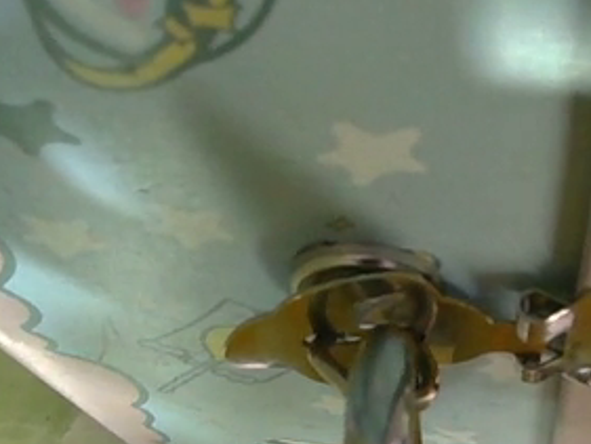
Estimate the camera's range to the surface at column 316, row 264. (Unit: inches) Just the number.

3.2

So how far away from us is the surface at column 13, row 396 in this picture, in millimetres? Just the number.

125

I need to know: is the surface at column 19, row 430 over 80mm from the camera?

Yes

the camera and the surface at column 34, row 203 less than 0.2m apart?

Yes

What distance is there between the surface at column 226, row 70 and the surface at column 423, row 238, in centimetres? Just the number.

2.4

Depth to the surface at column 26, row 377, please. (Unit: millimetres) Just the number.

127

